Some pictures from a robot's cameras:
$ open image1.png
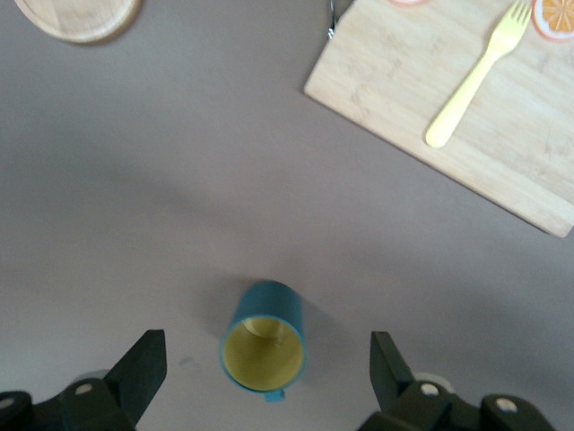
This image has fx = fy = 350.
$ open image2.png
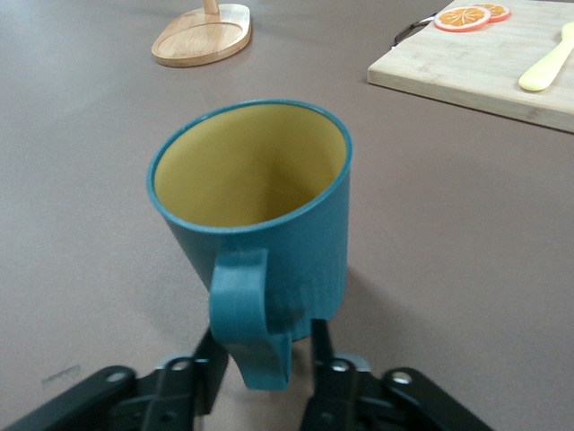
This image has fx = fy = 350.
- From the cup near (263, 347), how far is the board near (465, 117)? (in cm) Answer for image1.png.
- 34 centimeters
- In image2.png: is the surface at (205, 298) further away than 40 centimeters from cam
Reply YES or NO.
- NO
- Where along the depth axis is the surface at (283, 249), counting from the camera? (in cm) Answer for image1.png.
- 41 centimeters
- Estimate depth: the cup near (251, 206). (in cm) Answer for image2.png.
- 20 centimeters
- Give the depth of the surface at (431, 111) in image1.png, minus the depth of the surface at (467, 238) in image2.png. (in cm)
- 15 centimeters
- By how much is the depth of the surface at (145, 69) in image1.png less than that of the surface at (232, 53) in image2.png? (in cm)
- 8 centimeters
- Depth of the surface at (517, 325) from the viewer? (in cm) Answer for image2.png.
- 17 centimeters
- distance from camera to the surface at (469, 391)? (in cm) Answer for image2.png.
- 16 centimeters
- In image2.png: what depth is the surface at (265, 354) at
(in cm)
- 12 centimeters
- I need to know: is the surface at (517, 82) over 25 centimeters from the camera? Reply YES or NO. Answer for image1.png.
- YES
